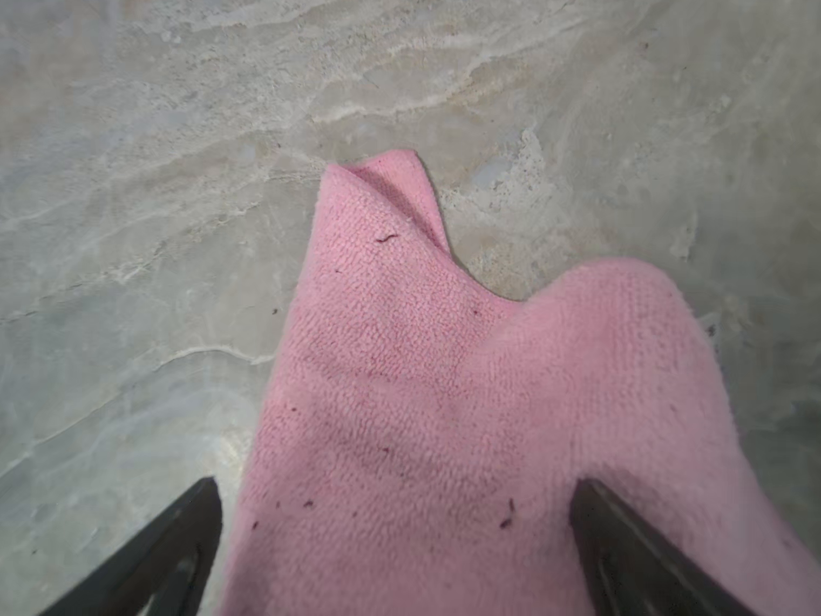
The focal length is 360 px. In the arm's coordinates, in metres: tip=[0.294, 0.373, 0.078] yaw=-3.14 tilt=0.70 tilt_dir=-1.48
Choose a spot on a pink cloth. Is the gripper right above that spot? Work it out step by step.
Pink cloth: at (469, 406)
Where the gripper would land: (411, 478)
Offset right in the image ≈ 0.020 m
Offset up in the image ≈ 0.020 m
Image right, in the arm's axes = (cos(yaw), sin(yaw)) = (cos(-3.14), sin(-3.14)) = (-1.000, -0.002)
Image up, in the arm's axes = (-sin(yaw), cos(yaw)) = (0.002, -1.000)
Move = offset right × image right + offset up × image up = 0.020 × (-1.000, -0.002) + 0.020 × (0.002, -1.000) = (-0.020, -0.020) m
Target = tip + move = (0.294, 0.373) + (-0.020, -0.020) = (0.274, 0.353) m
Distance to move = √((-0.020)² + (-0.020)²) = 0.028 m
Lined up (within 0.02 m)? 0.028 ≥ 0.02, so no
